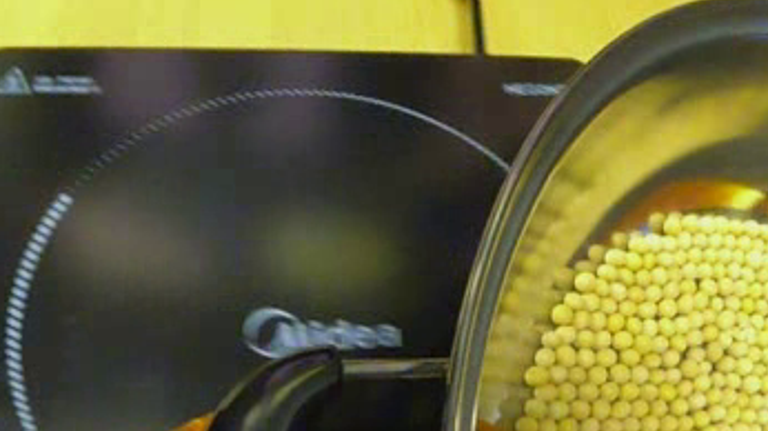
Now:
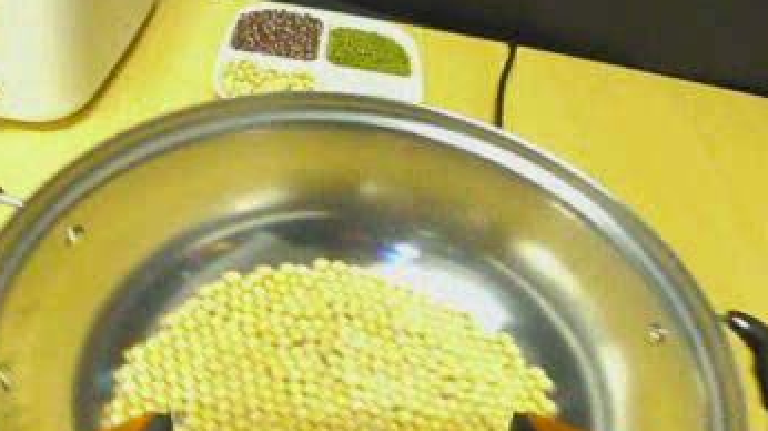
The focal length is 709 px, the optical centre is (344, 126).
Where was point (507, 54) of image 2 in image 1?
out of view
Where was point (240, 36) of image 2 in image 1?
out of view
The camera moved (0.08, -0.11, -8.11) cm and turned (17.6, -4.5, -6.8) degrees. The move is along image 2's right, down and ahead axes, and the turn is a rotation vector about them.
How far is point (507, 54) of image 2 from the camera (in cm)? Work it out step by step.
In image 1: out of view, so can't triangulate
Depth by eye ≈ 64.7 cm
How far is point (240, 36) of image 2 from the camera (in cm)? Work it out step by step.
In image 1: out of view, so can't triangulate
Depth by eye ≈ 56.4 cm
